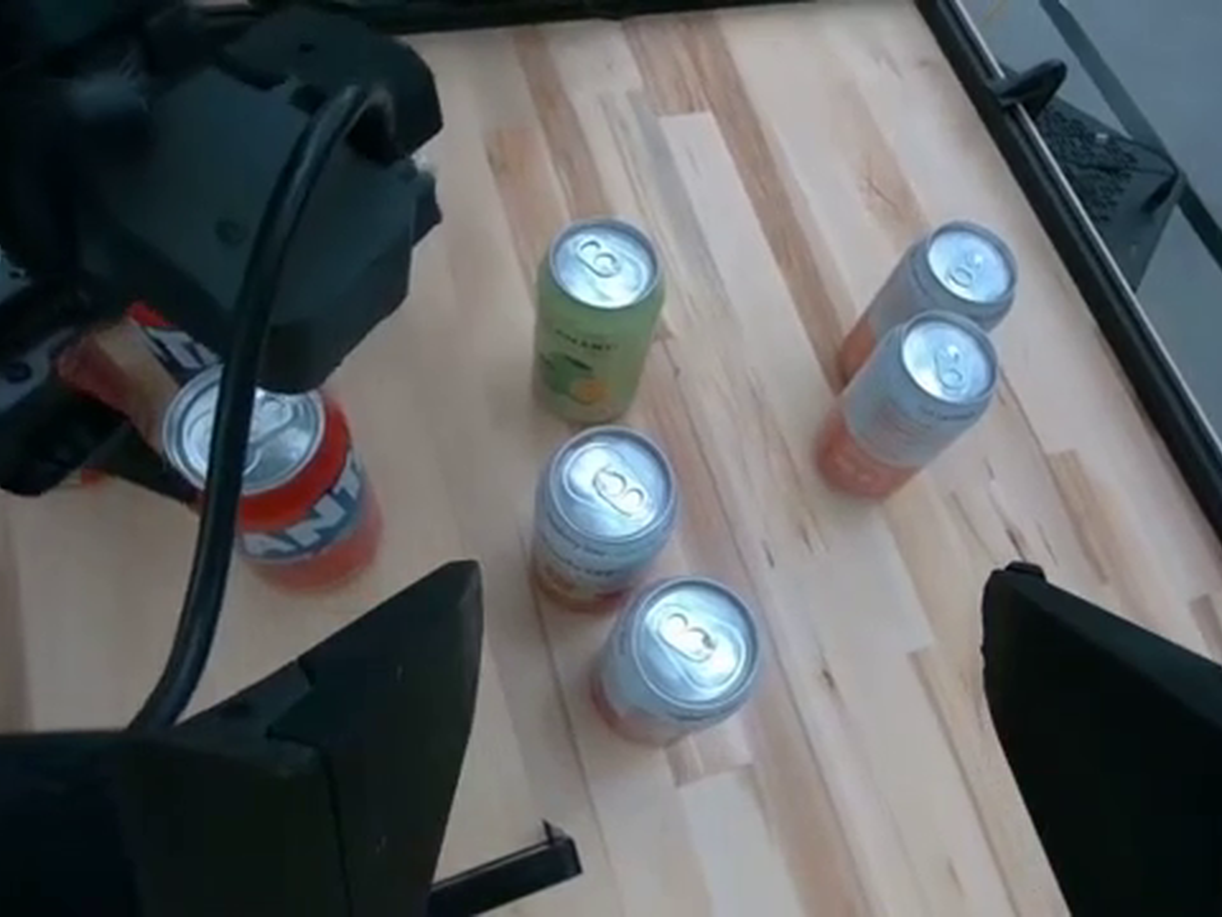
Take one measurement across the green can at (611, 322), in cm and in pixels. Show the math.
Actual span ~ 6.4 cm
Endpoints: (535, 322), (658, 322)
Span in the image = 658 - 535 = 123 px
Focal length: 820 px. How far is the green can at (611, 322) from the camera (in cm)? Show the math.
Depth = focal length * actual span / span in the image = 820 * 6.4 / 123 = 42.7 cm
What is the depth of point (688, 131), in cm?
61.3
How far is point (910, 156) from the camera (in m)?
0.64
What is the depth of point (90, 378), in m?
0.22
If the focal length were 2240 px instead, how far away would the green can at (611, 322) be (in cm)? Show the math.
Depth = focal length * actual span / span in the image = 2240 * 6.4 / 123 = 116.6 cm
